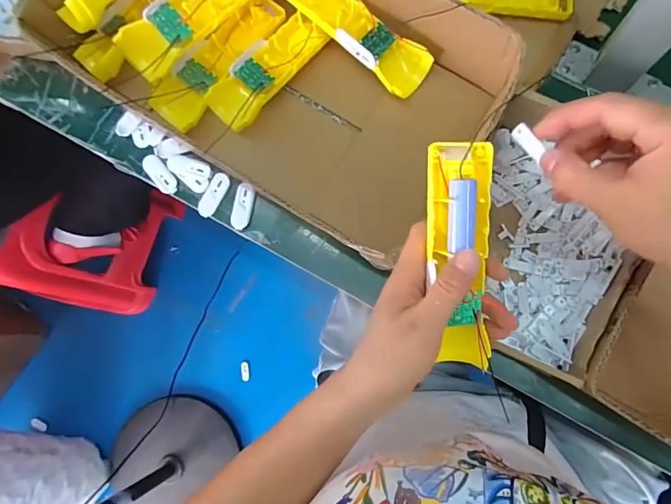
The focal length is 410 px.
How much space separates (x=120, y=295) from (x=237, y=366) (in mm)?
367

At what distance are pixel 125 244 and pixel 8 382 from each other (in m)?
0.659

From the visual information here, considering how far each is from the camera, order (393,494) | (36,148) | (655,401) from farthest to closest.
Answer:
(36,148) > (655,401) > (393,494)

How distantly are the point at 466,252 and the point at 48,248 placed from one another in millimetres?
969

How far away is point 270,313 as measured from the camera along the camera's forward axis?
121.9cm

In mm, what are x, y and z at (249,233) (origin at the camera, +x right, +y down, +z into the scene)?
(-88, -19, 451)

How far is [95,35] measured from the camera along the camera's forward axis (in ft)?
1.575

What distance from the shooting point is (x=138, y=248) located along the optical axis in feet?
3.673

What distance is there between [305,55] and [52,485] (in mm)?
1175

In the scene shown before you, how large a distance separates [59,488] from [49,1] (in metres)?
1.110

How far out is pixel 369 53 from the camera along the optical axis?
0.397 m

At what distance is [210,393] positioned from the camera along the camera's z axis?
44.34 inches

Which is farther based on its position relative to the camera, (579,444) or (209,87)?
(579,444)

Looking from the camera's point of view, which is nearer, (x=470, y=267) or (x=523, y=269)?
(x=470, y=267)

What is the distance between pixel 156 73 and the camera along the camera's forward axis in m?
0.427

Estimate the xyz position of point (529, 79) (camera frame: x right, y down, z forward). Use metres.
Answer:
(0.201, -0.176, 0.416)

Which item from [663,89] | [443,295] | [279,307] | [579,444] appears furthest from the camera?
[279,307]

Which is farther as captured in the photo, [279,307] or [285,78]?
[279,307]

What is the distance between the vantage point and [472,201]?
0.267m

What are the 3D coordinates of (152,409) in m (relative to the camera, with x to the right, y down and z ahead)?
(-0.524, 0.461, 1.240)

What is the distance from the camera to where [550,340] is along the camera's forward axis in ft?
1.175

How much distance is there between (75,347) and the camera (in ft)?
4.220

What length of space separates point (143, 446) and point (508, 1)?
47.57 inches
